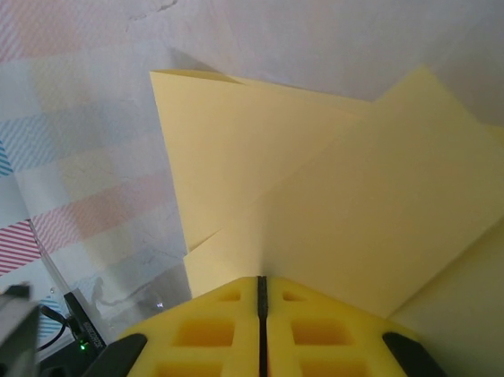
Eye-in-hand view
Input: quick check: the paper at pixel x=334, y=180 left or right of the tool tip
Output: Right.
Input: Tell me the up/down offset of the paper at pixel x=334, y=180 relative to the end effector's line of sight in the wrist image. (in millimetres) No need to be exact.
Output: 41mm up.
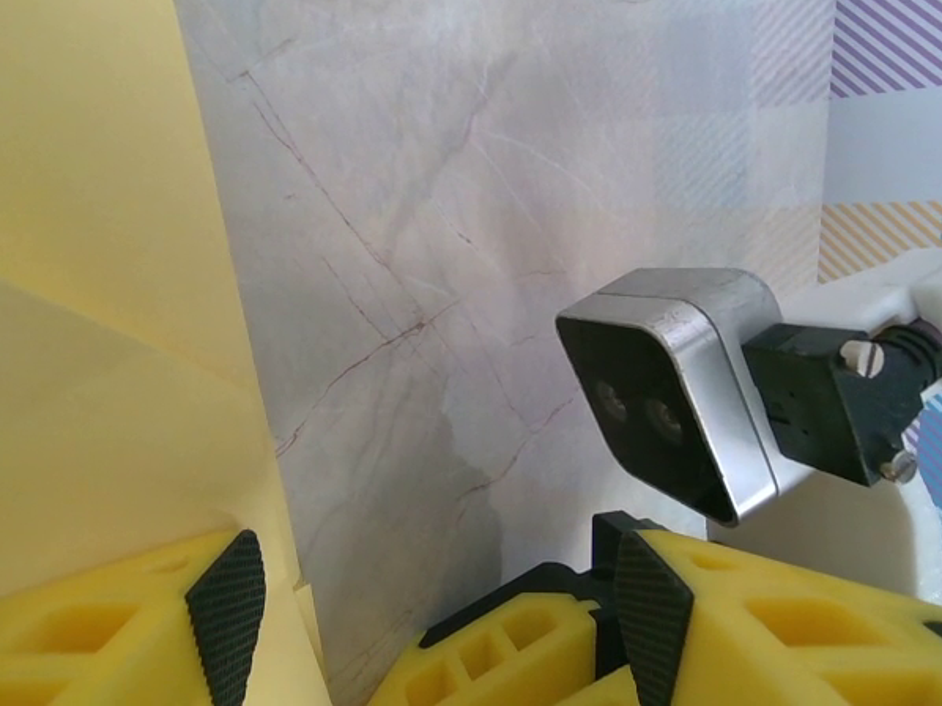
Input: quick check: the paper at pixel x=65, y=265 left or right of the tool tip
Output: Left.
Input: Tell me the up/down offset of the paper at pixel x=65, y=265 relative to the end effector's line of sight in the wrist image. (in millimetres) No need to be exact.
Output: 46mm up.
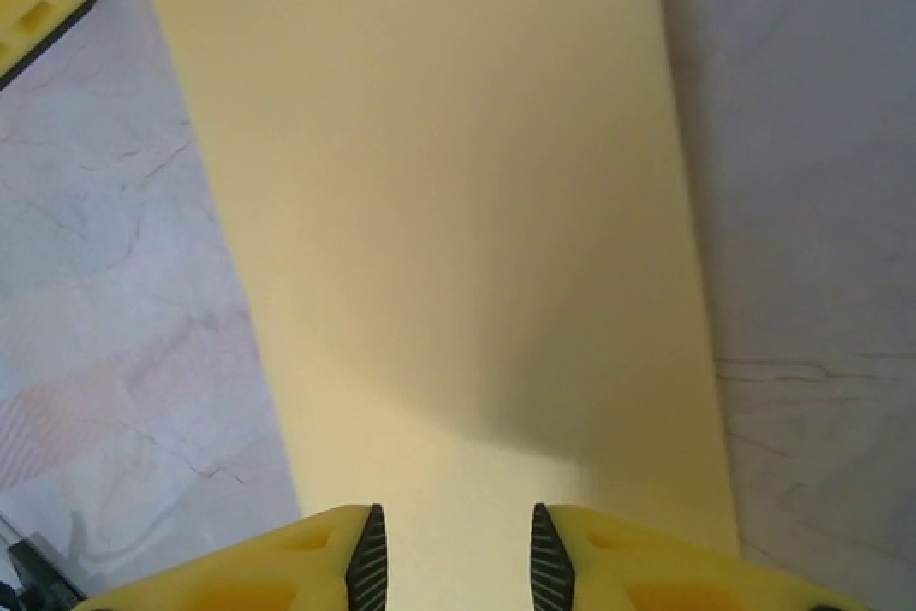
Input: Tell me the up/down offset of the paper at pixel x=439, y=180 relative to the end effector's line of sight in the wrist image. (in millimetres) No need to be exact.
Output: 43mm up.
